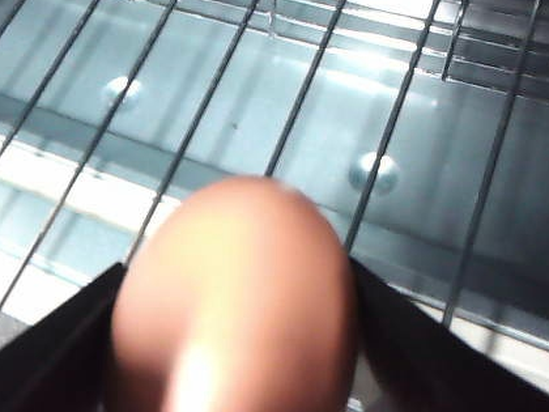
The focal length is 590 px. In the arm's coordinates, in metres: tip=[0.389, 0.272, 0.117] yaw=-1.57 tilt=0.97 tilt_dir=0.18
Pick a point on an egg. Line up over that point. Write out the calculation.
Egg: pixel (235, 323)
Going straight down, the gripper lands at: (237, 279)
Error right in the image ≈ 0.007 m
Error up in the image ≈ -0.019 m
Image right, in the arm's axes = (cos(yaw), sin(yaw)) = (cos(-1.57), sin(-1.57)) = (0.001, -1.000)
Image up, in the arm's axes = (-sin(yaw), cos(yaw)) = (1.000, 0.001)
Move = error right · image right + error up · image up = 0.007 · (0.001, -1.000) + (-0.019) · (1.000, 0.001) = (-0.019, -0.007) m
Target = tip + move = (0.389, 0.272) + (-0.019, -0.007) = (0.370, 0.265) m
Distance to move = √((-0.019)² + (-0.007)²) = 0.02025 m
Already lined up (within 0.02 m)? 0.02025 ≥ 0.02, so no
